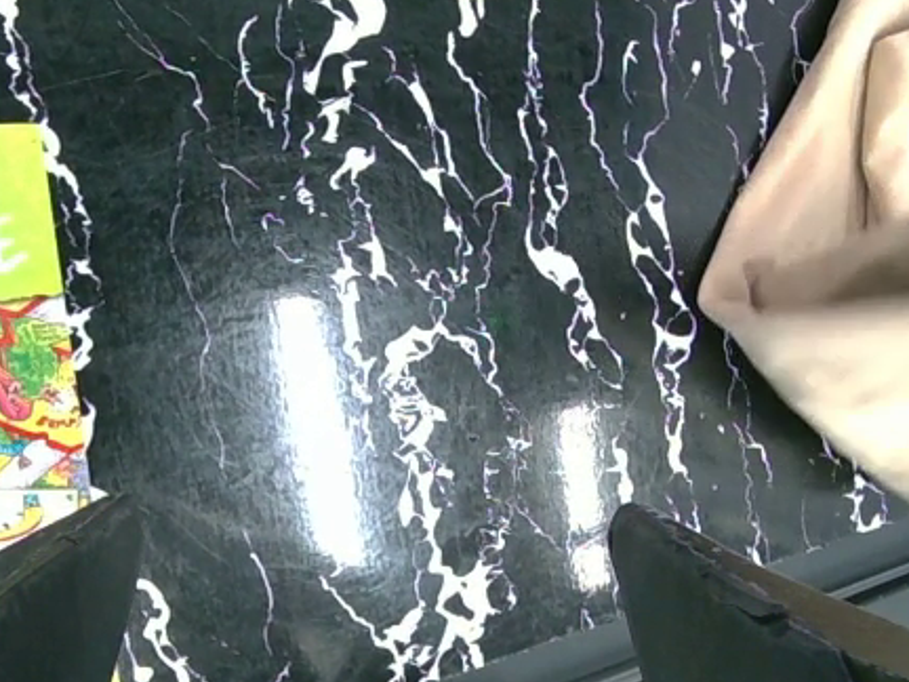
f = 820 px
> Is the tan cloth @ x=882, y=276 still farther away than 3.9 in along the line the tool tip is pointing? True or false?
True
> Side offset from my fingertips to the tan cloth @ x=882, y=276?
Right 8.7 in
